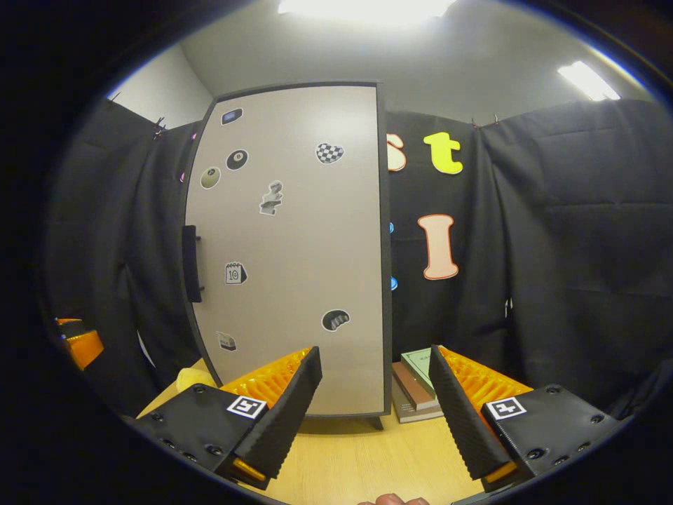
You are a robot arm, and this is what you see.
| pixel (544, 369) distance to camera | 470 millimeters |
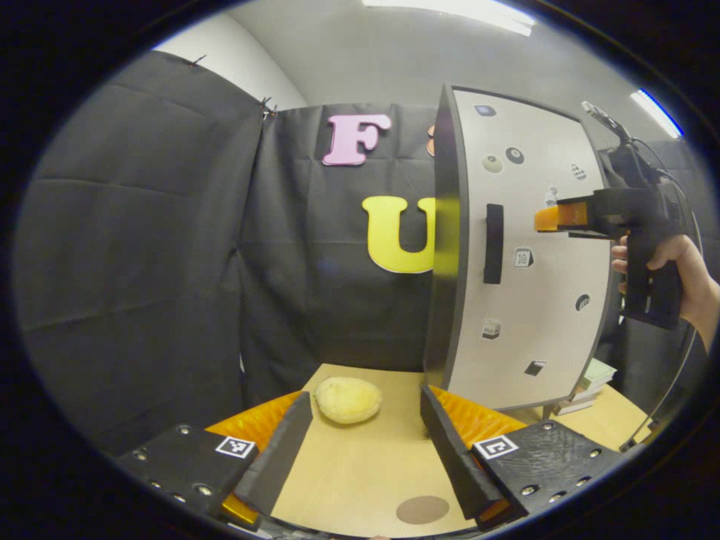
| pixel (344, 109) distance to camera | 1000 millimeters |
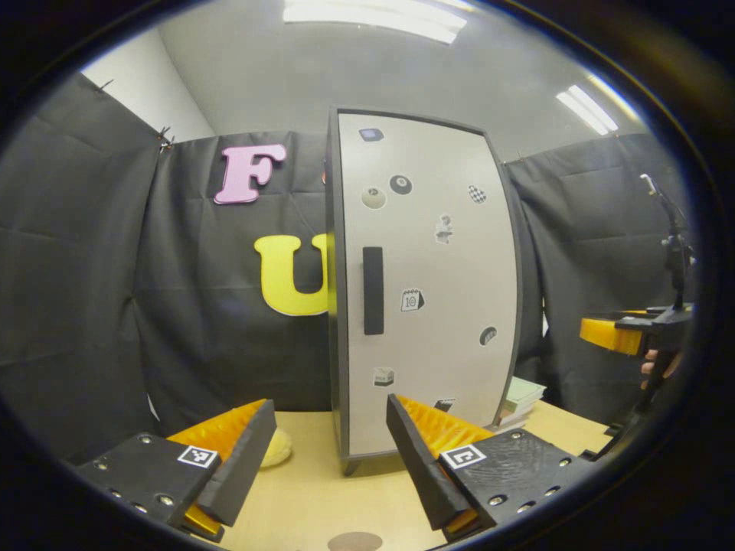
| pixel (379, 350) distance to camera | 399 millimeters |
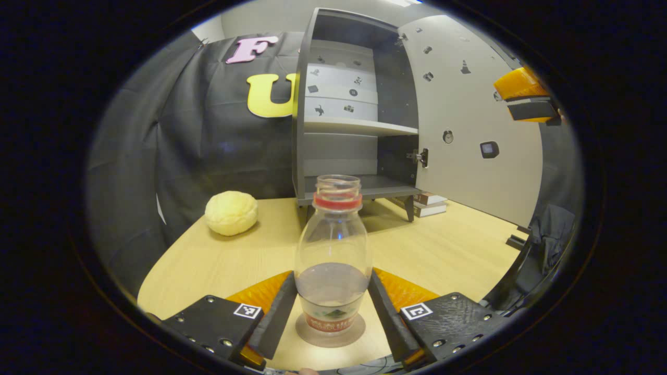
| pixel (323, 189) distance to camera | 109 millimeters |
